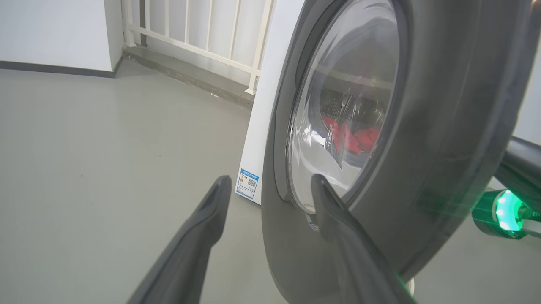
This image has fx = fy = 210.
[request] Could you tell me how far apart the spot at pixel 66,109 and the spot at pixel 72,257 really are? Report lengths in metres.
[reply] 0.821
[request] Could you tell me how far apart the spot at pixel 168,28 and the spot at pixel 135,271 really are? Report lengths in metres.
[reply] 1.543
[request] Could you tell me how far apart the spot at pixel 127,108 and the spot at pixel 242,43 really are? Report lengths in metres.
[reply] 0.789
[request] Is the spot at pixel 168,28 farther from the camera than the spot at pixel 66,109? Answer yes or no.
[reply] yes
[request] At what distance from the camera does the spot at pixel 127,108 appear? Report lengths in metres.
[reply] 1.071
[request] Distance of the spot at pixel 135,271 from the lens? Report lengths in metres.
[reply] 0.497
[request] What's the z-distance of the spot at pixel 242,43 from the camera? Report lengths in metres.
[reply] 1.315
